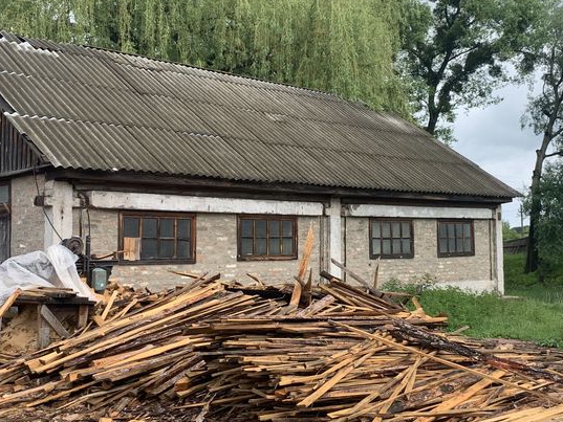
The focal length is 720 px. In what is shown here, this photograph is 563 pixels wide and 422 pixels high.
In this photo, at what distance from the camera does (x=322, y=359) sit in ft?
22.7

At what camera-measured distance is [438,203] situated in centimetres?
1914

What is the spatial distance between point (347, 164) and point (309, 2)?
8144 mm

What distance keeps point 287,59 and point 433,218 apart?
26.9ft

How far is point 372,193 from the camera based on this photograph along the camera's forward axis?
1722 centimetres

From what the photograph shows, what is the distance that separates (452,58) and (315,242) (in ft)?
73.5

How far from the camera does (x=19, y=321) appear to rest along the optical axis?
34.9 ft

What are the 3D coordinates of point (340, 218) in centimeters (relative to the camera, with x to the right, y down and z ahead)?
(139, 17, 1688)

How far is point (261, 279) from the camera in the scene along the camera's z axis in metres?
15.2

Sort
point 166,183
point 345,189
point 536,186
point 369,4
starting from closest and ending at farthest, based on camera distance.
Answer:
point 166,183, point 345,189, point 369,4, point 536,186

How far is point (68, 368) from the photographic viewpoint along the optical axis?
8318 mm

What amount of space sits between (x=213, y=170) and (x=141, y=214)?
1.74m

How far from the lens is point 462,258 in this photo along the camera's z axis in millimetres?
19814

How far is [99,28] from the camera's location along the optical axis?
880 inches

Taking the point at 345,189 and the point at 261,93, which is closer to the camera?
the point at 345,189

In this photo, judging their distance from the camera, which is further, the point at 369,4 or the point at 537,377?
the point at 369,4

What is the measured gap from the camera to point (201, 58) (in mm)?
23239

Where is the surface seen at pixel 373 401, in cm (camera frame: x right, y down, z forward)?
(80, 166, 622)

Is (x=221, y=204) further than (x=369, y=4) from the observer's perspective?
No

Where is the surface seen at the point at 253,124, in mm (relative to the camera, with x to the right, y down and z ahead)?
(-678, -2134, 17758)

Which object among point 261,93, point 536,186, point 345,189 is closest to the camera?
point 345,189

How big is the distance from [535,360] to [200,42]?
1741 centimetres

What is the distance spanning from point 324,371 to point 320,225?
389 inches
